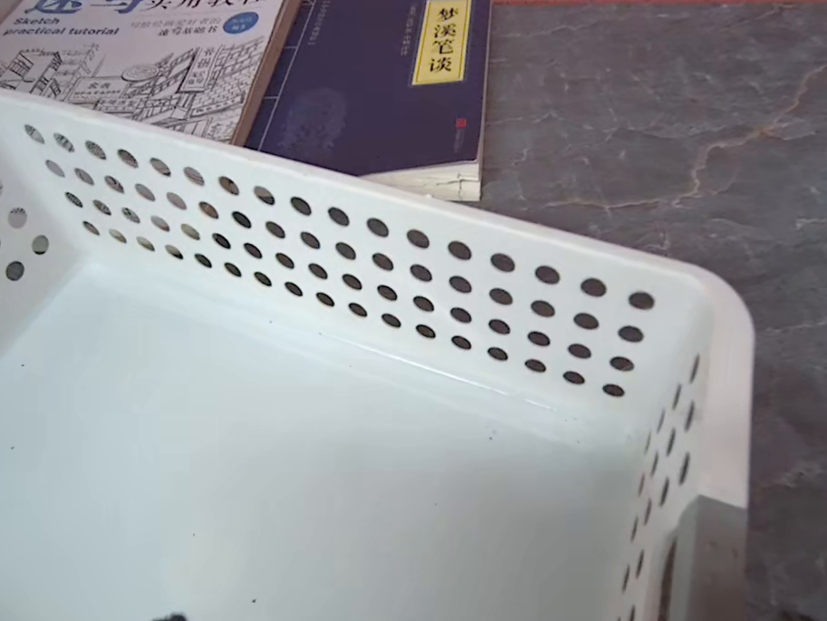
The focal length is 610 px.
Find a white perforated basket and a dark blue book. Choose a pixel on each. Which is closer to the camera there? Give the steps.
White perforated basket: at (362, 266), depth ≈ 22.8 cm
Dark blue book: at (380, 86), depth ≈ 35.5 cm
Depths: 22.8 < 35.5
Closer: white perforated basket
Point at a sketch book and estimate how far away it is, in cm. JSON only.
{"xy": [147, 39], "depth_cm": 38.0}
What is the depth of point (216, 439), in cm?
24.1
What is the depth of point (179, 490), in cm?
22.9
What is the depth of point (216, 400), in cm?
25.0
